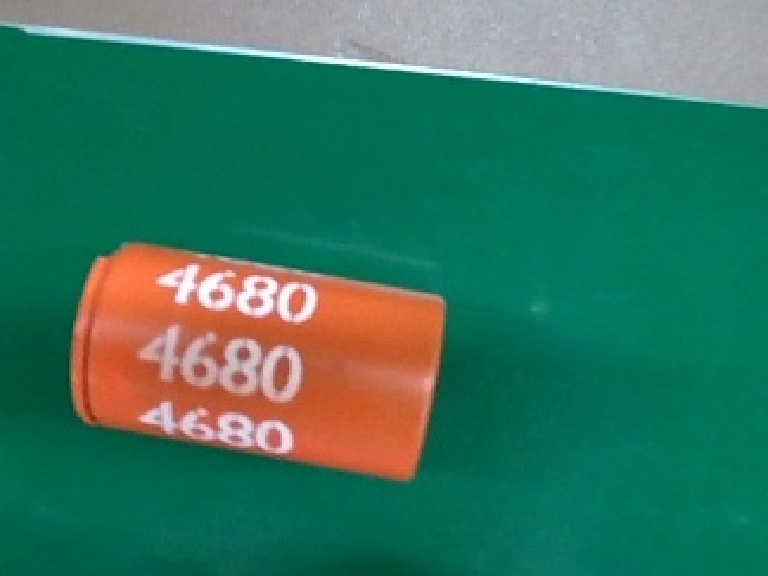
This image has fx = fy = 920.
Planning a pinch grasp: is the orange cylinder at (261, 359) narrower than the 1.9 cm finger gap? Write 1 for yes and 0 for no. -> 0
